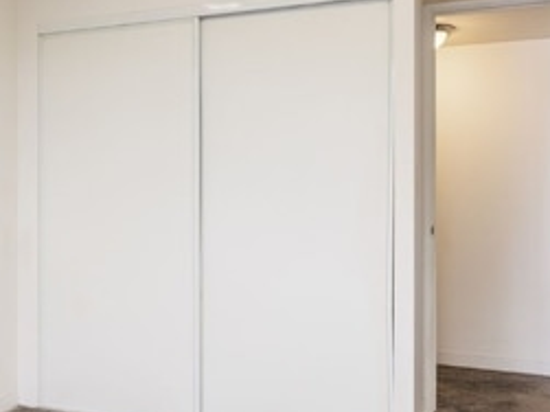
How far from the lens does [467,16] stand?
148 inches

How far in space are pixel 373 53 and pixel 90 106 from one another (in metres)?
1.52

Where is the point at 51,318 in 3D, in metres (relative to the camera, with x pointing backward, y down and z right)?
(-3.44, 0.64, -1.27)

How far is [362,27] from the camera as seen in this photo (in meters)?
2.95

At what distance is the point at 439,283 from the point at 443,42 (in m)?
1.74

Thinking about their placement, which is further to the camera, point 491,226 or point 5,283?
point 491,226

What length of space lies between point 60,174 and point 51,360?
3.45 feet

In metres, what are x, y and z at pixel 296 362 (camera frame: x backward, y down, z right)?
(-3.09, 0.76, 0.09)

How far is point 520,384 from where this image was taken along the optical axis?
423 cm

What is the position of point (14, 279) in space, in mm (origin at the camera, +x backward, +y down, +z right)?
(-3451, 418, -1494)

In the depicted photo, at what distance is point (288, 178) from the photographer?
3.07 m

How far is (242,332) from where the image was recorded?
3.17 metres

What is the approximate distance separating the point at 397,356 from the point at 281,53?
1508 millimetres

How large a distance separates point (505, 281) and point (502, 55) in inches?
62.3

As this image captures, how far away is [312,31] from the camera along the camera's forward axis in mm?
3011

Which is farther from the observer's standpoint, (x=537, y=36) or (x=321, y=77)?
(x=537, y=36)

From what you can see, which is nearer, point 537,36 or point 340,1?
point 340,1

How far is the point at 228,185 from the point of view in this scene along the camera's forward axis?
316cm

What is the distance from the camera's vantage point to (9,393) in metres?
3.43

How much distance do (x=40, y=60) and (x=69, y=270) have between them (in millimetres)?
1198

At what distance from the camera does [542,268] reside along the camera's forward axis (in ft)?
14.9
